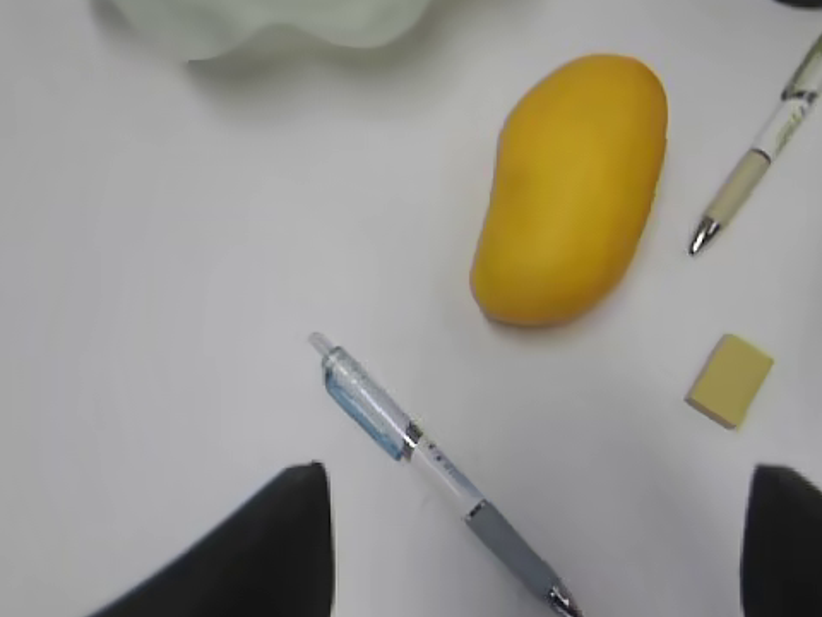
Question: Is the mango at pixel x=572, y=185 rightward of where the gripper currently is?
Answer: Yep.

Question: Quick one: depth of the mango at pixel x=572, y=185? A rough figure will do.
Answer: Roughly 0.31 m from the viewpoint.

